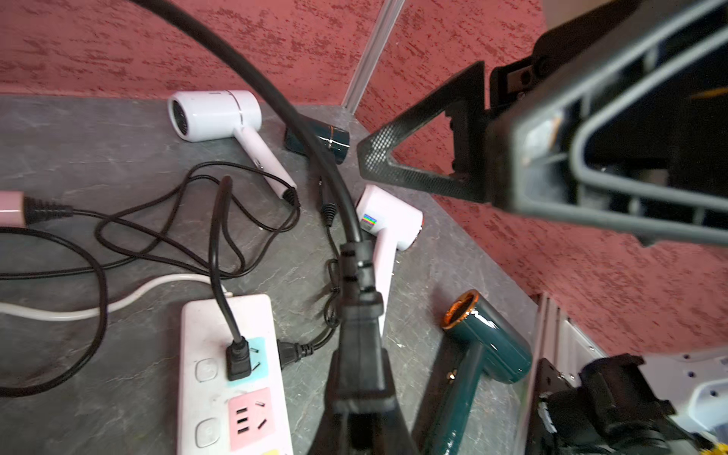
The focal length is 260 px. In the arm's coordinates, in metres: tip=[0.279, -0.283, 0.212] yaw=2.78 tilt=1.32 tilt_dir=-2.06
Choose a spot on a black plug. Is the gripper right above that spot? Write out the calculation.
Black plug: at (239, 349)
Spot straight below the gripper: (256, 454)
Gap right in the image ≈ -0.040 m
Gap up in the image ≈ 0.050 m
Image right, in the arm's axes = (cos(yaw), sin(yaw)) = (cos(2.78), sin(2.78)) = (-0.935, 0.354)
Image up, in the arm's axes = (-sin(yaw), cos(yaw)) = (-0.354, -0.935)
Move = gap right × image right + gap up × image up = -0.040 × (-0.935, 0.354) + 0.050 × (-0.354, -0.935) = (0.020, -0.061) m
Goal = tip + move = (0.279, -0.283) + (0.020, -0.061) = (0.299, -0.344) m
Distance to move = √(0.020² + (-0.061)²) = 0.064 m
Lined up (within 0.02 m)? 0.064 ≥ 0.02, so no
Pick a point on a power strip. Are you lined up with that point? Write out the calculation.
Power strip: at (233, 416)
Spot straight below the gripper: (256, 454)
Gap right in the image ≈ -0.028 m
Gap up in the image ≈ 0.017 m
Image right, in the arm's axes = (cos(yaw), sin(yaw)) = (cos(2.78), sin(2.78)) = (-0.935, 0.354)
Image up, in the arm's axes = (-sin(yaw), cos(yaw)) = (-0.354, -0.935)
Move = gap right × image right + gap up × image up = -0.028 × (-0.935, 0.354) + 0.017 × (-0.354, -0.935) = (0.020, -0.026) m
Goal = tip + move = (0.279, -0.283) + (0.020, -0.026) = (0.299, -0.309) m
Distance to move = √(0.020² + (-0.026)²) = 0.033 m
Lined up (within 0.02 m)? 0.033 ≥ 0.02, so no
